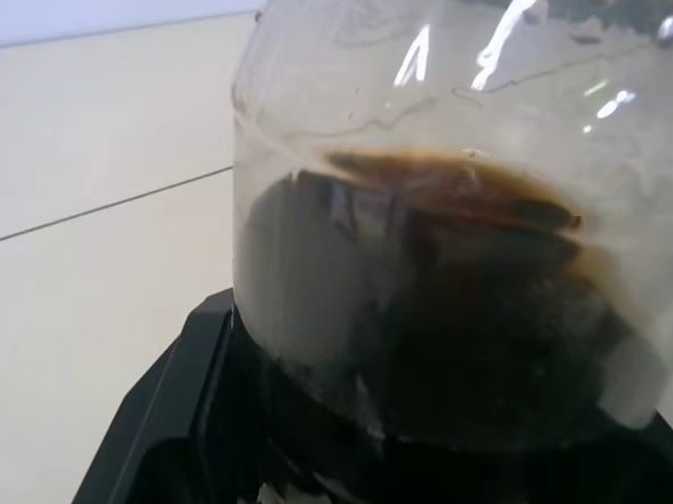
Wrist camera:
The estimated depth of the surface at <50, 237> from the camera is twenty centimetres.
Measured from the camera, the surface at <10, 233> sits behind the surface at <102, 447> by fourteen centimetres.
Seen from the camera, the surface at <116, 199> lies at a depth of twenty-two centimetres.
